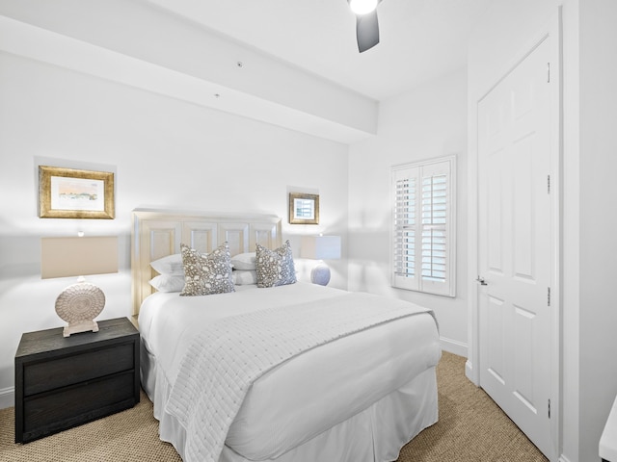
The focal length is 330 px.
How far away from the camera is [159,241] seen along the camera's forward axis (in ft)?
10.1

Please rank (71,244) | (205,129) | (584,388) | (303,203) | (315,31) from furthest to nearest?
(303,203) > (205,129) > (315,31) > (71,244) > (584,388)

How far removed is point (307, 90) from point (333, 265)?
2.32 metres

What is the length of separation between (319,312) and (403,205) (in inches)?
95.0

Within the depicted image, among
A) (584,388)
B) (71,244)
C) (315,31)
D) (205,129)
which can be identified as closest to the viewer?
(584,388)

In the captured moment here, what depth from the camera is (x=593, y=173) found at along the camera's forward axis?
1.59m

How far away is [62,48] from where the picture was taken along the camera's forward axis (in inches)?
92.7

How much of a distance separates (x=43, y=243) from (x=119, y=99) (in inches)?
56.7

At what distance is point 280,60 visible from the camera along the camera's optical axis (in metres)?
3.32

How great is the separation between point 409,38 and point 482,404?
3.13m

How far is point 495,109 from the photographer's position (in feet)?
8.05

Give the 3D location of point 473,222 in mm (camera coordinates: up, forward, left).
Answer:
(69, 2744, -1395)

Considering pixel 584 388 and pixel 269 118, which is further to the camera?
pixel 269 118

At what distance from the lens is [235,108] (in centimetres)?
347

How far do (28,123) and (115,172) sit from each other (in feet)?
2.15

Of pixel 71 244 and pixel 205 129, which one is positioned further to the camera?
pixel 205 129

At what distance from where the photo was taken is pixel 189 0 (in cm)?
243

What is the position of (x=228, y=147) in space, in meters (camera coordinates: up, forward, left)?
(0.93, 3.63, 0.89)

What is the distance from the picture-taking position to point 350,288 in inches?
187

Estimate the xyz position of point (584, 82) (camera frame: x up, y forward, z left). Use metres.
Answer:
(0.73, 1.59, -1.35)

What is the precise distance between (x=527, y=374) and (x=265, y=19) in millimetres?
3221

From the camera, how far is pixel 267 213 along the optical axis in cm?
395
